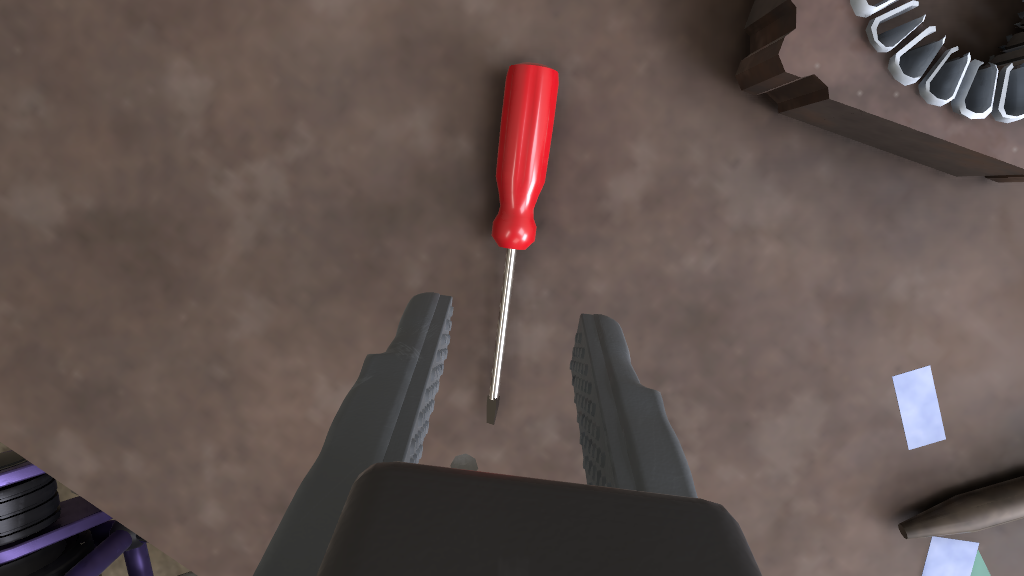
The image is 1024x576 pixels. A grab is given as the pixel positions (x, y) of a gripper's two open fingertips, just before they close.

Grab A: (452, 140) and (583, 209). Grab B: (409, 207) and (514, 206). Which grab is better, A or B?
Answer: A

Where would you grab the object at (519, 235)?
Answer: [[462, 215], [567, 219]]

